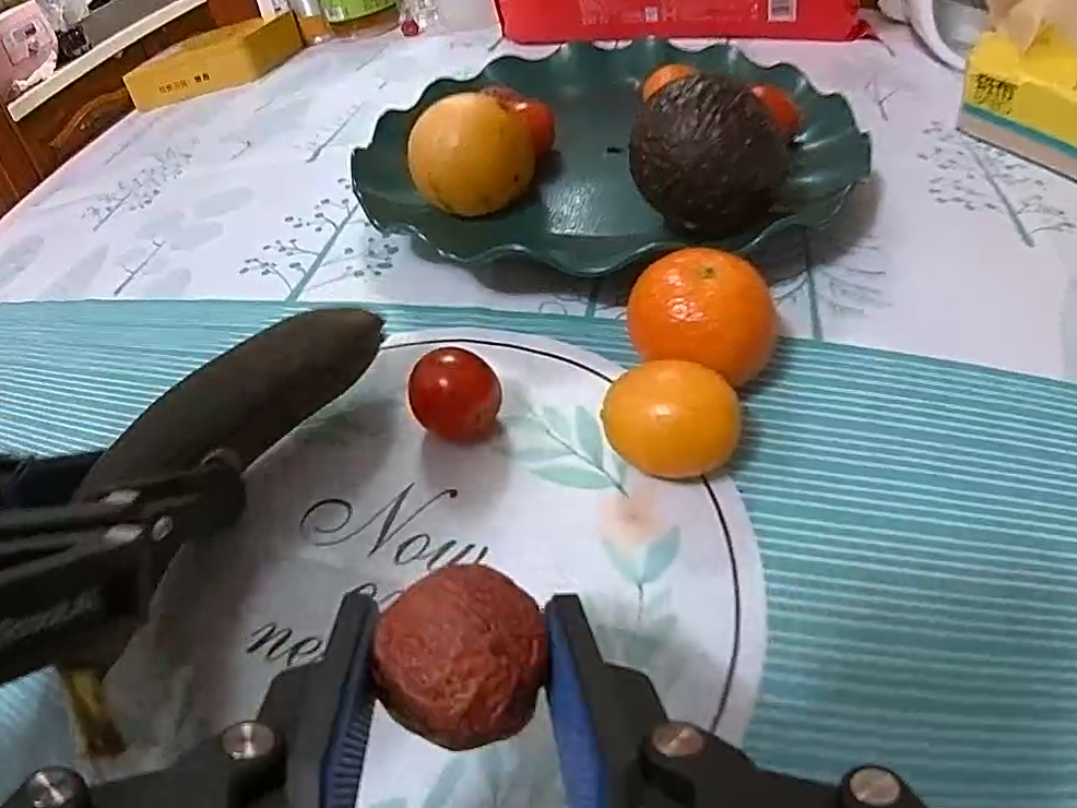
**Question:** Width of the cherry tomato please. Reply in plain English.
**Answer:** It's about 2.8 cm across.

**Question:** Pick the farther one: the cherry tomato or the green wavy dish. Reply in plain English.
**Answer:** The green wavy dish is further away.

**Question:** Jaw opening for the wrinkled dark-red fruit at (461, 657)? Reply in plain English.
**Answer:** roughly 2.9 cm

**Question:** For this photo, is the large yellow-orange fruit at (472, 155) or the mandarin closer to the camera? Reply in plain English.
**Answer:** The mandarin is the nearer one.

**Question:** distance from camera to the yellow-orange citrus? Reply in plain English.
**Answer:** That's 16.1 cm.

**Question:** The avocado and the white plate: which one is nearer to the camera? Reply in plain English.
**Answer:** the white plate

